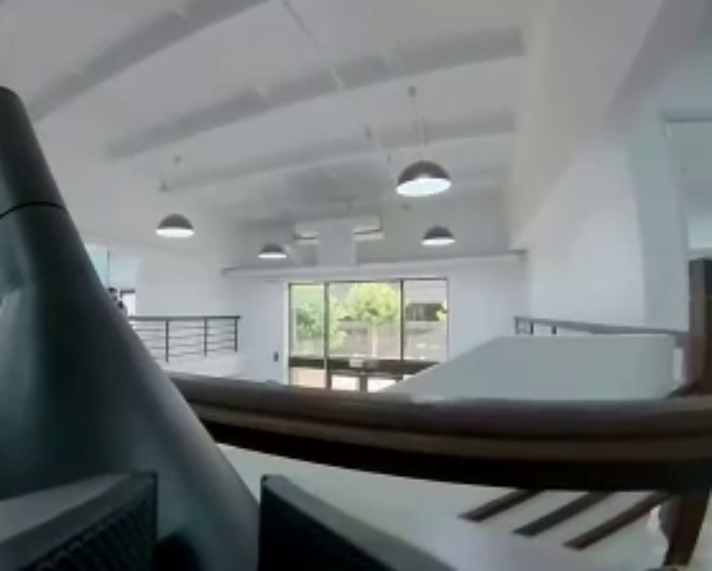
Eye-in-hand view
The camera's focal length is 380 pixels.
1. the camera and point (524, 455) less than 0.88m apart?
Yes.
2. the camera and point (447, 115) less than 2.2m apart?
No.
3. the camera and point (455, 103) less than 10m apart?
Yes.
